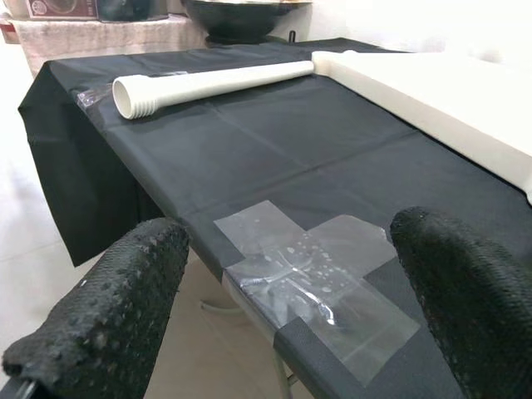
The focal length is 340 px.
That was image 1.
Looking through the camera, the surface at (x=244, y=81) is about 49.7 centimetres away.
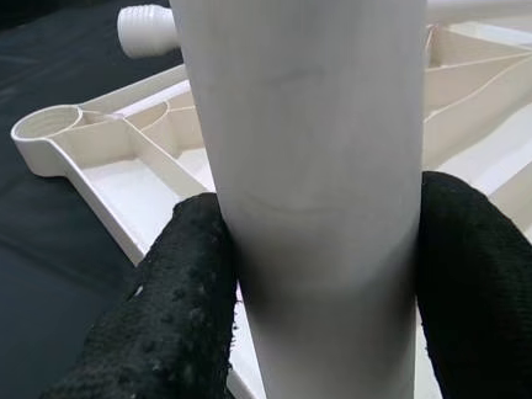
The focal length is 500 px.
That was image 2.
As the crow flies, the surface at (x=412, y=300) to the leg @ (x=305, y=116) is 4.4 centimetres.
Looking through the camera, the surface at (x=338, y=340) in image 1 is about 19.3 centimetres away.
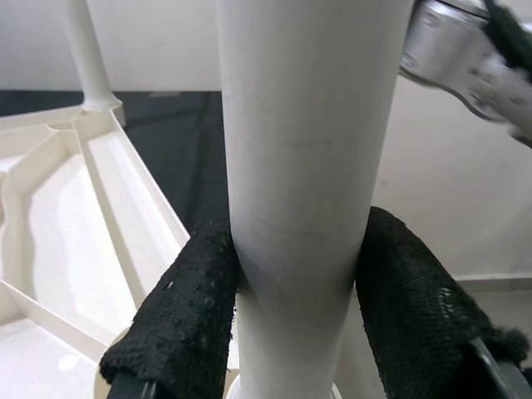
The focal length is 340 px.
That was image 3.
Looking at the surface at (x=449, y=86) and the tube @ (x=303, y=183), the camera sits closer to the tube @ (x=303, y=183).
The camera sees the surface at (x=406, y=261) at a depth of 6.8 centimetres.
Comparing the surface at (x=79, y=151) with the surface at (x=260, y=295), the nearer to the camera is the surface at (x=260, y=295).
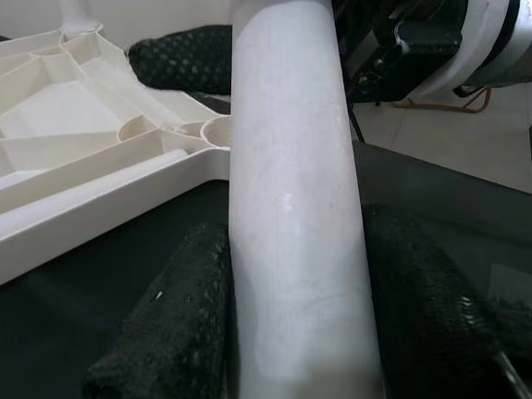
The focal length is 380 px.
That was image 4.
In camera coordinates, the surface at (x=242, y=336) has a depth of 7.7 centimetres.
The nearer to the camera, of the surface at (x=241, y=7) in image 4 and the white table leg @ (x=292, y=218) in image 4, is the white table leg @ (x=292, y=218) in image 4.
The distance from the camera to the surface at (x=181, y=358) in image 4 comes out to 5.5 centimetres.
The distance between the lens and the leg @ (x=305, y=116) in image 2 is 6.6 centimetres.
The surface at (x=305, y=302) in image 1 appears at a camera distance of 21.2 centimetres.
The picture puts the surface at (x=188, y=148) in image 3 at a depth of 47.2 centimetres.
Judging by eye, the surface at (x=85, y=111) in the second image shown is 39.1 centimetres from the camera.
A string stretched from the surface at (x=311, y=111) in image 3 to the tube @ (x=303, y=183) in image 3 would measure 1.3 centimetres.
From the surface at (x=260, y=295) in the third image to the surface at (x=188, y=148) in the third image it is 41.7 centimetres.
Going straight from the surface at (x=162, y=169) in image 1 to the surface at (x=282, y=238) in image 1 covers 14.7 centimetres.
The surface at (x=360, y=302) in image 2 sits 8.1 centimetres from the camera.
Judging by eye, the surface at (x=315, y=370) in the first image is 17.8 centimetres from the camera.
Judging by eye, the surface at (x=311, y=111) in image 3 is 5.6 centimetres from the camera.
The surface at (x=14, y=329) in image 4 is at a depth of 21.7 centimetres.
